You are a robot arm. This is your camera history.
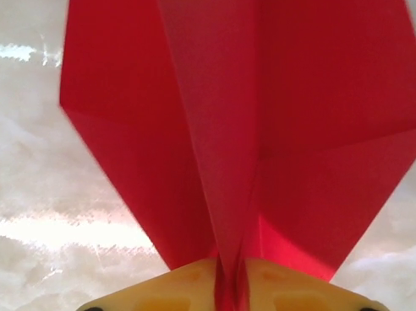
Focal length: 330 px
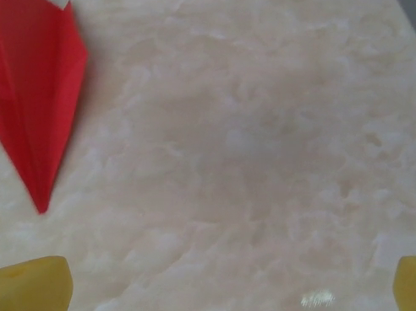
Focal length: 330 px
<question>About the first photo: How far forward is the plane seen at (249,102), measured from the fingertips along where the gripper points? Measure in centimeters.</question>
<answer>2.5</answer>
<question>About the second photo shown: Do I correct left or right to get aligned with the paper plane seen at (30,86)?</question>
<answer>left</answer>
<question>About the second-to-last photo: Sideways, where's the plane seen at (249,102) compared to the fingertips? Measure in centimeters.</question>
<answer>0.4 to the right</answer>
